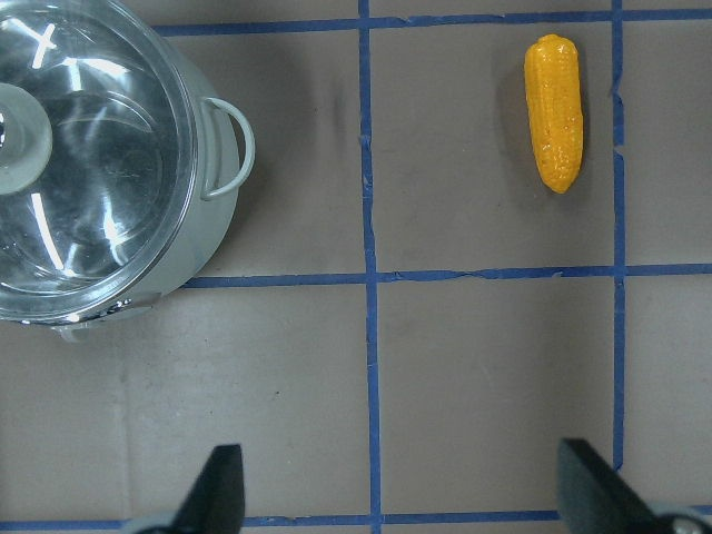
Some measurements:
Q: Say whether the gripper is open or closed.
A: Open
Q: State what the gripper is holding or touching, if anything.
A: The gripper isn't holding or touching anything.
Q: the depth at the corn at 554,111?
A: 44.7 centimeters
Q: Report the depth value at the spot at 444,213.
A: 48.7 centimeters
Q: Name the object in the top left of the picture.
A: A pot with a glass lid
